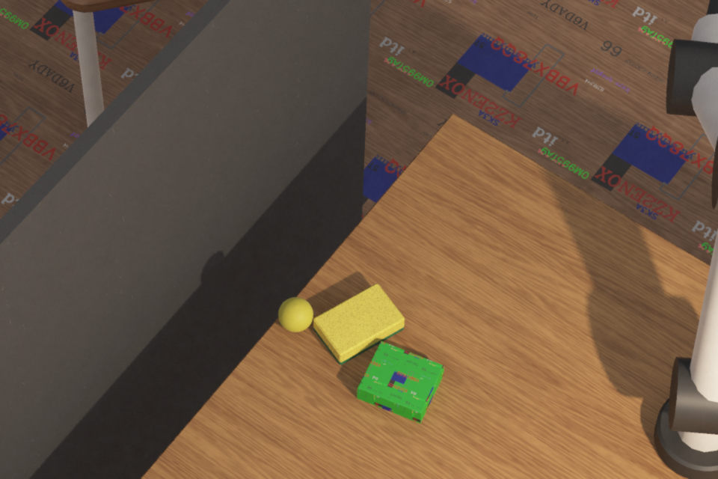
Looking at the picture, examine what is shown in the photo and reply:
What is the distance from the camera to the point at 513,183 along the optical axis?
124.47 inches

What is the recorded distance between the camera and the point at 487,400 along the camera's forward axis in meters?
2.995

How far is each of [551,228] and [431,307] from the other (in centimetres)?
19.3

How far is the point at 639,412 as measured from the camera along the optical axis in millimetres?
2990

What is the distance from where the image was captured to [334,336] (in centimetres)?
300.7

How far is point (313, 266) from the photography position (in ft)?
11.592

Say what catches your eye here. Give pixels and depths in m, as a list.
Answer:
- sponge [358,324]: 3.016 m

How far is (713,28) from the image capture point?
2.796 m

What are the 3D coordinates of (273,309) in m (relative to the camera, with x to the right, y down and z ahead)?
(-0.121, 0.099, 3.483)

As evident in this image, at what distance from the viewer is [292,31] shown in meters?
2.994

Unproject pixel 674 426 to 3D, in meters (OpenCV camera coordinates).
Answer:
(0.364, 0.216, 2.857)

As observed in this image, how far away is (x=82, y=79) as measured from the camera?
3666 mm

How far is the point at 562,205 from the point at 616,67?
0.918 m

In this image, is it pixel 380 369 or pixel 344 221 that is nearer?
pixel 380 369

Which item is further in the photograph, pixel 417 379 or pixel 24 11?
pixel 24 11

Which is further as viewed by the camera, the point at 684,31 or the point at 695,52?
the point at 684,31

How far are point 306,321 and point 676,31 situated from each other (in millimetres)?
1277

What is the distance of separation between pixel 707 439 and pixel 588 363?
0.198 metres
